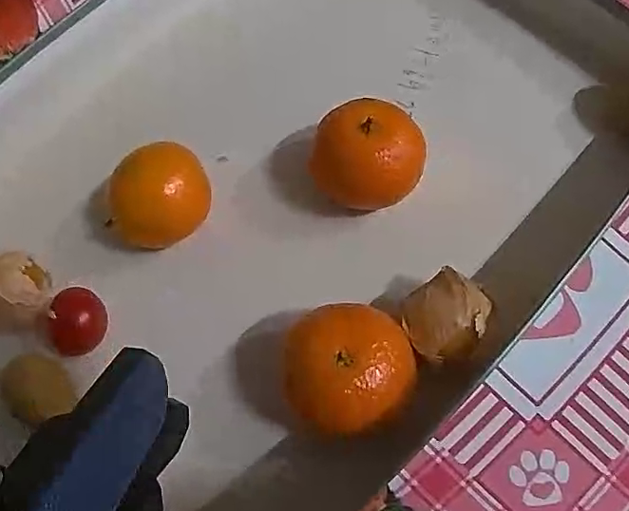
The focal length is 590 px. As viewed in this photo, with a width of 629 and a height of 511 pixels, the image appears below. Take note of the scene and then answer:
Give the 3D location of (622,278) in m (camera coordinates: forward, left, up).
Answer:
(0.184, -0.107, -0.010)

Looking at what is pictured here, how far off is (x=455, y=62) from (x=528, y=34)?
37 mm

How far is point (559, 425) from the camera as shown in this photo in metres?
0.170

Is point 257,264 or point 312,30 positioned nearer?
point 257,264

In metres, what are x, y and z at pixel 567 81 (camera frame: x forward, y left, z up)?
(0.211, -0.101, 0.069)

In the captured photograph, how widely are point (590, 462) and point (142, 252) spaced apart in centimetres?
16.9

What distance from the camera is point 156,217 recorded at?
18.3 cm

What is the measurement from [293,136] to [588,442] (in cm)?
15.1

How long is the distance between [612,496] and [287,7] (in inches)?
9.22

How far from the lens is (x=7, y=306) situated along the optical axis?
0.187 metres

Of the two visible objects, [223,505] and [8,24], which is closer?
[223,505]

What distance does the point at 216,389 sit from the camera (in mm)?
187

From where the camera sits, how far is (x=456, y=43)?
22.5 cm

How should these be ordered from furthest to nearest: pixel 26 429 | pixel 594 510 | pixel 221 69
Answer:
pixel 221 69, pixel 26 429, pixel 594 510

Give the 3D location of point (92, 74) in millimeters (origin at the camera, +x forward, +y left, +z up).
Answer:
(242, 103, 78)

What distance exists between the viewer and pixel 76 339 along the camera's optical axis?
0.186 metres

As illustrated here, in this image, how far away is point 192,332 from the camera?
0.640ft

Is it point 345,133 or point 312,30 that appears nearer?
point 345,133

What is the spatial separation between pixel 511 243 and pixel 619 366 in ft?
0.186

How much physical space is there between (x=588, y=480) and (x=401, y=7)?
0.665 feet

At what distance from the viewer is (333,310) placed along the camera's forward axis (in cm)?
16.3

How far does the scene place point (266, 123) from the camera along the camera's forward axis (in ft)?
0.728

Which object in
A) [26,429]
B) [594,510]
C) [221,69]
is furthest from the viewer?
[221,69]
